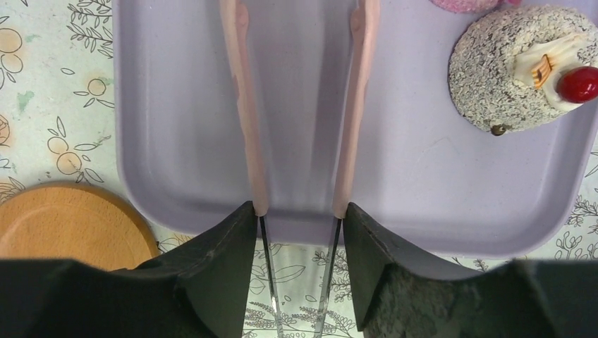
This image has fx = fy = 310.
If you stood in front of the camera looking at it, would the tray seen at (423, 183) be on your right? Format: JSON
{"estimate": "no"}
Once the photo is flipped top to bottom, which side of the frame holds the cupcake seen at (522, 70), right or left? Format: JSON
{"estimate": "right"}
